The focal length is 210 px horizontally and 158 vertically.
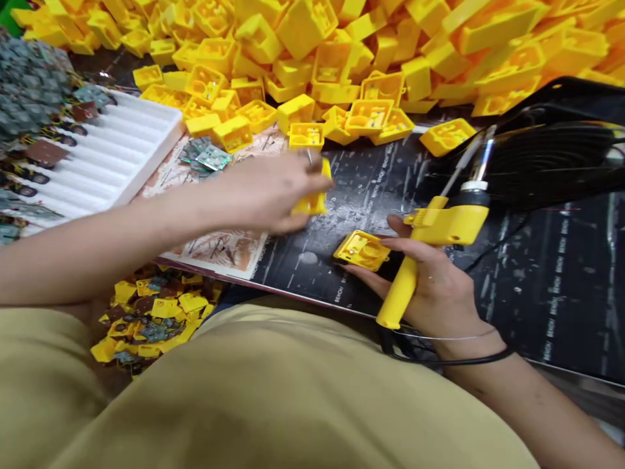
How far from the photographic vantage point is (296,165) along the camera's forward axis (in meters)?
0.164

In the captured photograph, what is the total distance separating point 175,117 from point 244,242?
25.6 cm

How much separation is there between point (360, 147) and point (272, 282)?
10.38 inches

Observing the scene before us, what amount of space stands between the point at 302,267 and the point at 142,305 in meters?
0.375

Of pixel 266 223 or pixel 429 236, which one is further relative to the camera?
pixel 429 236

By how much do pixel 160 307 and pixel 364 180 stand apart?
1.537 feet

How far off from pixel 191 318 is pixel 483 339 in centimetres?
45.3

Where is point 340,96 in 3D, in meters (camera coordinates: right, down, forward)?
(0.031, -0.219, 0.263)

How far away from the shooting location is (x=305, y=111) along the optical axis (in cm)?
27.7

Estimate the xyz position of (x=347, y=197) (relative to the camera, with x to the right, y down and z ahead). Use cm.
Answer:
(4.2, -6.3, 28.3)

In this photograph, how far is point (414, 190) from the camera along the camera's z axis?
0.296 meters

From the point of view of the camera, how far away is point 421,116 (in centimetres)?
32.5

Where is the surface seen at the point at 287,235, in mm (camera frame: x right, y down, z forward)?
(-32, 2, 260)

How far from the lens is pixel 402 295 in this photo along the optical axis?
0.200m

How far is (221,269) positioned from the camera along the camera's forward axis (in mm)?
236

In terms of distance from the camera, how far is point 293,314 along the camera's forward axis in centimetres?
29.3

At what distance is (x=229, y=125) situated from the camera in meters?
0.240

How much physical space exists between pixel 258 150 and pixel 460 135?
249mm

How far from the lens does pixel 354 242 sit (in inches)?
9.57
